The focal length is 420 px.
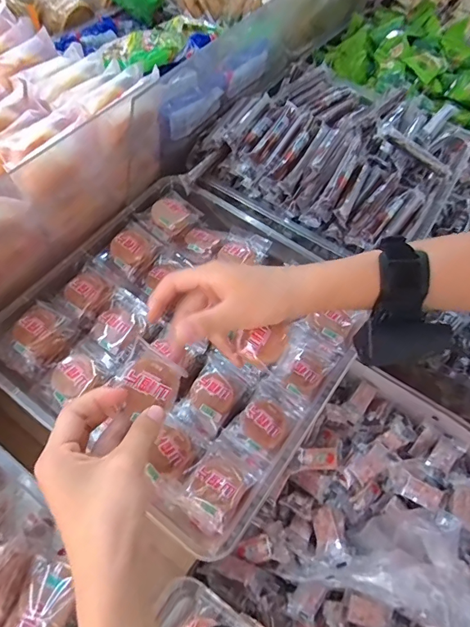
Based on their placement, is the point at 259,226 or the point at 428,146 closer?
the point at 259,226

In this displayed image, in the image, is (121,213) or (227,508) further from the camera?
(121,213)

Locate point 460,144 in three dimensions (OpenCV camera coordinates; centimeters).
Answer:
(31.8, -24.1, 58.7)

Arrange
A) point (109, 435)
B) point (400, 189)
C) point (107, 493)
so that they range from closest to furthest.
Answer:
point (107, 493) → point (109, 435) → point (400, 189)

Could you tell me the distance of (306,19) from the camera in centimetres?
66.8

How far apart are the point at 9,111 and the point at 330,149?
34.8 centimetres

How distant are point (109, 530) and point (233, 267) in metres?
0.190

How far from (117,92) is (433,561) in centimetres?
55.4

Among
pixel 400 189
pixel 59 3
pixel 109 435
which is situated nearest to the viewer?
pixel 109 435

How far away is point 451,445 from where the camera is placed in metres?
0.511

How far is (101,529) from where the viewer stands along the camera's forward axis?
9.11 inches

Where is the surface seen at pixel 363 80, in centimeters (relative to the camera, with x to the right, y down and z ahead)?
(20.5, -37.4, 65.9)

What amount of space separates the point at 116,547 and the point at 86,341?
0.788ft

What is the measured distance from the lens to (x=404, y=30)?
2.225 ft

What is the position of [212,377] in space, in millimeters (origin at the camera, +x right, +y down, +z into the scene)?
(-23, 63, 419)

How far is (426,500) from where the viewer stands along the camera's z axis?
0.459 meters

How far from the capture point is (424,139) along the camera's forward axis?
0.543 m

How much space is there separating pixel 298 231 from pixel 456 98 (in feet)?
1.378

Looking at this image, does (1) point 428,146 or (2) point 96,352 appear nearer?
(2) point 96,352

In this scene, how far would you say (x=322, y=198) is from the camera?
0.478 metres

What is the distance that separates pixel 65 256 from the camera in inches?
17.59

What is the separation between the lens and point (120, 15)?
0.674 m

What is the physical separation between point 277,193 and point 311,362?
203 mm
